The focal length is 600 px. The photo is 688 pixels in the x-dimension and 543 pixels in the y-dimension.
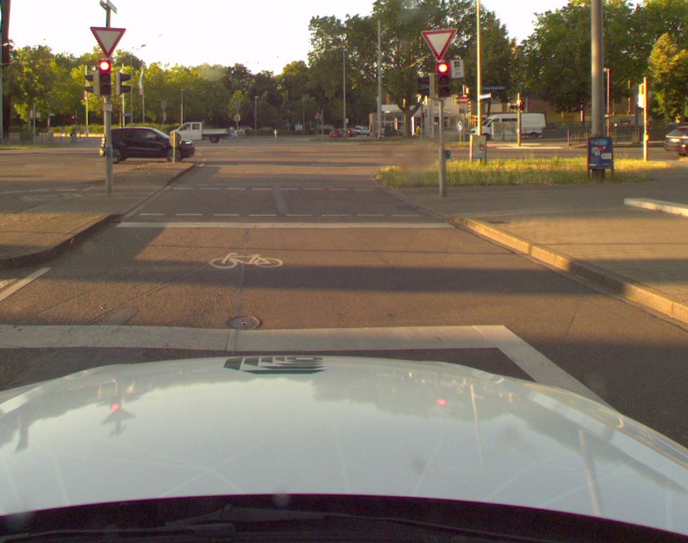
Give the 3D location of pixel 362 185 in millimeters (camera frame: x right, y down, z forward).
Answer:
(465, -2391, 17179)

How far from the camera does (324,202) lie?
43.8 feet

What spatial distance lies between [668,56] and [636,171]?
3453 cm

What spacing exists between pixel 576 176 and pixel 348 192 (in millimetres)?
7003

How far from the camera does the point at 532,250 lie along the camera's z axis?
810 cm

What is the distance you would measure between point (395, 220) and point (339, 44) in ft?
213

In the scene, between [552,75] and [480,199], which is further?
[552,75]

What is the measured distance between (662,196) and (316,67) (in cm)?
5481

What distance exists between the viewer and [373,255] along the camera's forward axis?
784cm

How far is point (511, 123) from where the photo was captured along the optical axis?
48682mm

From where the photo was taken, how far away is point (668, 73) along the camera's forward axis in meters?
50.2

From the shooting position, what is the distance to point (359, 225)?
33.5 ft

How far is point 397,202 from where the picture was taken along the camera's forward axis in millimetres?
13534

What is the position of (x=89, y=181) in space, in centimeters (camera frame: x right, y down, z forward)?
(-771, -254, 1733)

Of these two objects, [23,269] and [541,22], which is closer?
[23,269]

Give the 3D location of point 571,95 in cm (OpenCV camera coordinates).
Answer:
(2237, -1727, 6091)

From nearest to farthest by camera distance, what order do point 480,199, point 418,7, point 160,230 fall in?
point 160,230
point 480,199
point 418,7

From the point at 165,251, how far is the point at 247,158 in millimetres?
21026

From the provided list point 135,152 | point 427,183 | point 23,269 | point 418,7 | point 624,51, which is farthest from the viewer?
point 418,7

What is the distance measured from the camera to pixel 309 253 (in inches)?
307

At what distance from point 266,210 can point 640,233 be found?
6.33 m

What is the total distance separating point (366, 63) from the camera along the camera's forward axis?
61522mm

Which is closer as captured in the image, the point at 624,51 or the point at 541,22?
the point at 624,51
